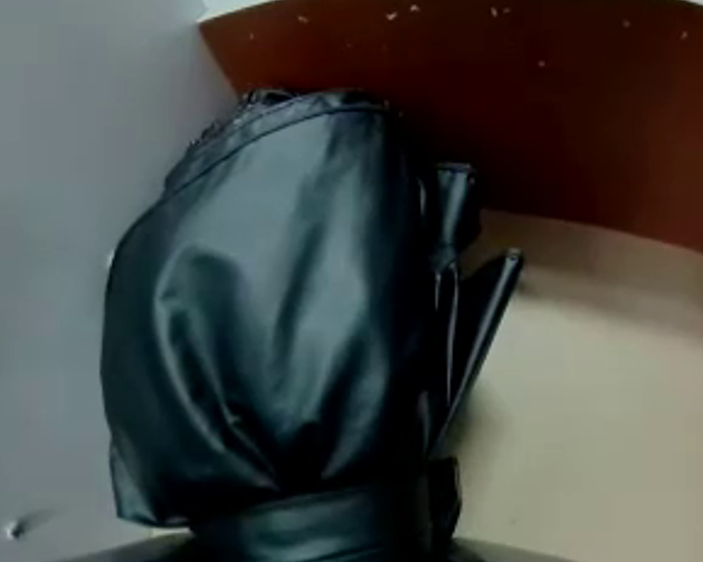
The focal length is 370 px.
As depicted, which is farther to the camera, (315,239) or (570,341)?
(570,341)

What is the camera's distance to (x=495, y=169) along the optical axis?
14.3 cm

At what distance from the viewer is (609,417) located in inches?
4.23

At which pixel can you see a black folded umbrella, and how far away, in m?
[285,363], 0.082 m

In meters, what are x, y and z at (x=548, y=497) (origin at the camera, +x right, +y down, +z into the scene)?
(0.068, 0.070, 0.100)

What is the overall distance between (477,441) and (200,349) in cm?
9.6

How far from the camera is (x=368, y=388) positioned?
0.081 m

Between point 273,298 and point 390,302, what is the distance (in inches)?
1.11

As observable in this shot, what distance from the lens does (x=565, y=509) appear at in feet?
0.317

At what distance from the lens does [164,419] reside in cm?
8.2

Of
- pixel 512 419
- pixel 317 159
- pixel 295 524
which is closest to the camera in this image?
pixel 295 524

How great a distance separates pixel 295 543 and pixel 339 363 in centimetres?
4.6

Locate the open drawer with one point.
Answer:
[648,96]

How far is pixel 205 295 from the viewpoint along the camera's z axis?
0.089m

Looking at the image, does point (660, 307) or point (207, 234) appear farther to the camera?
point (660, 307)

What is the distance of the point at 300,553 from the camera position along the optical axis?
71mm

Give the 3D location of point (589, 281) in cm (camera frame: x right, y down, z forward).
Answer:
(9.4, -0.3, 13.2)

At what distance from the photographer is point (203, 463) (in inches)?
3.05

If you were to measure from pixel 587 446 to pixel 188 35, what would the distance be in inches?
8.42
